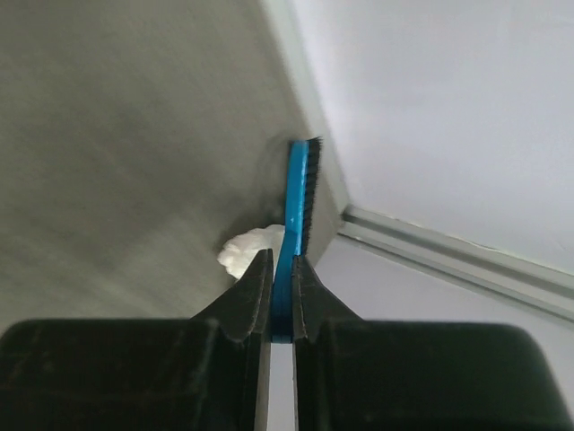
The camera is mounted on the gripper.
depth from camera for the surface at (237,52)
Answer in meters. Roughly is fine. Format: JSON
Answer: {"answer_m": 0.17}
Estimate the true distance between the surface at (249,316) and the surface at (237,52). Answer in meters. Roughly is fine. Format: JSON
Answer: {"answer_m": 0.13}
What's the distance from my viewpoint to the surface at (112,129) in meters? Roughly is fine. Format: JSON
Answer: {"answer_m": 0.13}
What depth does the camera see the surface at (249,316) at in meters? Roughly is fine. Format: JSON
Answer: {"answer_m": 0.08}
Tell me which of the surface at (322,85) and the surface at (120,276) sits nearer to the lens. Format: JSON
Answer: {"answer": "surface at (120,276)"}
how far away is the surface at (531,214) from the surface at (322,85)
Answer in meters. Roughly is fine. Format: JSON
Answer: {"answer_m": 0.16}
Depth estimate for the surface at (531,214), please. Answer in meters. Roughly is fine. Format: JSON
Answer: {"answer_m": 0.23}
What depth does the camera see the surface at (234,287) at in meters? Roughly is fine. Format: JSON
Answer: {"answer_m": 0.10}
